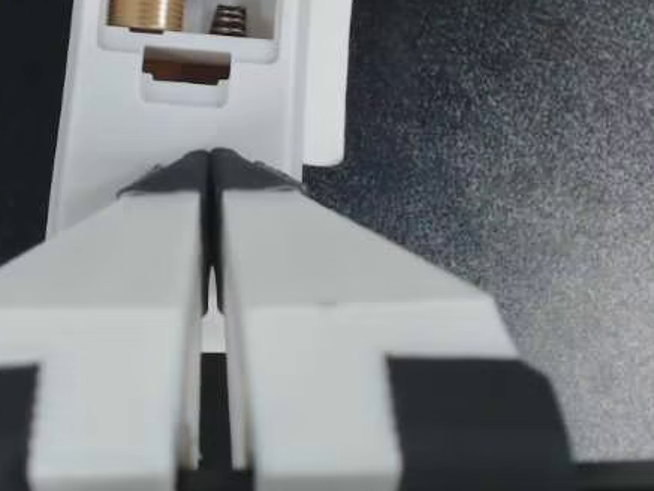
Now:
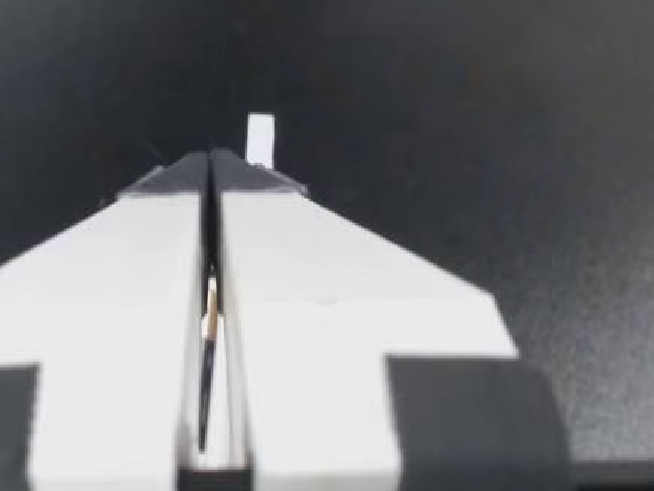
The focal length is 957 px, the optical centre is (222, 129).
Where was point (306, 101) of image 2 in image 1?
out of view
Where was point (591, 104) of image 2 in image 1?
out of view
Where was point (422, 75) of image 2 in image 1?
out of view
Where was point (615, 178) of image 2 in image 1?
out of view
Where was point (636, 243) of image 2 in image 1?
out of view
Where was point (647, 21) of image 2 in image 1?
out of view
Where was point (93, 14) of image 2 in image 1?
out of view
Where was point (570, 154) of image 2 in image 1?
out of view
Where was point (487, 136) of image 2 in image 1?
out of view
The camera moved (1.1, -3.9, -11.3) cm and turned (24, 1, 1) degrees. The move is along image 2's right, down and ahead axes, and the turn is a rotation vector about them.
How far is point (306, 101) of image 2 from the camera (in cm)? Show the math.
In image 1: out of view, so can't triangulate
Estimated depth ≈ 36.5 cm
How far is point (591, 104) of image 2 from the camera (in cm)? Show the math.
In image 1: out of view, so can't triangulate
Estimated depth ≈ 36.8 cm
